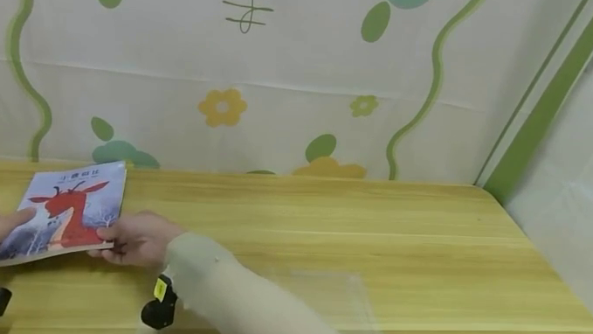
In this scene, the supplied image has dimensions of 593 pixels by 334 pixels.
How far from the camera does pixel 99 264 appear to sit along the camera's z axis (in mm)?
524

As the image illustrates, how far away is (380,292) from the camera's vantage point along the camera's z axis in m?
0.60

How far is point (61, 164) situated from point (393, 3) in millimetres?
622

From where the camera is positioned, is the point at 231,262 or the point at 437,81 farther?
the point at 437,81

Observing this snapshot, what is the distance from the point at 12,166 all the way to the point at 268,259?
1.549 ft

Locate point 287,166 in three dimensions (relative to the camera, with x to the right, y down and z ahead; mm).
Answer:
(-19, -2, 760)

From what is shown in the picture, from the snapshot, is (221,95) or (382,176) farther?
(382,176)

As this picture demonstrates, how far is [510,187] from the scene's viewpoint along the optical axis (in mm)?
809

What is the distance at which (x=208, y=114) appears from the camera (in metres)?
0.66

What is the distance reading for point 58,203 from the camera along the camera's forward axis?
1.877 feet

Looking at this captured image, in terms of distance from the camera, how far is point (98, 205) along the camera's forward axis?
567mm

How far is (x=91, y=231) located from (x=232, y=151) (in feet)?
0.93

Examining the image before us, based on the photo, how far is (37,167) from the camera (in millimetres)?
671

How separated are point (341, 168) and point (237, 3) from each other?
0.39m

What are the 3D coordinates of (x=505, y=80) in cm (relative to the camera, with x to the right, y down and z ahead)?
(34.3, -16.0, 70.2)

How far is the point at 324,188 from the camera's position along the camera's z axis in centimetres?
75.5

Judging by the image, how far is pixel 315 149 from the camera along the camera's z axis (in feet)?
2.44

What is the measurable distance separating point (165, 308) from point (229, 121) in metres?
0.35

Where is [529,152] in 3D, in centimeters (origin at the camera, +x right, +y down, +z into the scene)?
(40.4, -3.0, 76.2)

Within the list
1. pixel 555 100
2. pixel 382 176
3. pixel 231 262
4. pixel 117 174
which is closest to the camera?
pixel 231 262

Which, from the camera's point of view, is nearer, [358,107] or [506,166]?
[358,107]

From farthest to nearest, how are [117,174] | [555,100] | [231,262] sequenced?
[555,100]
[117,174]
[231,262]

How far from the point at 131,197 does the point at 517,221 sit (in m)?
0.67
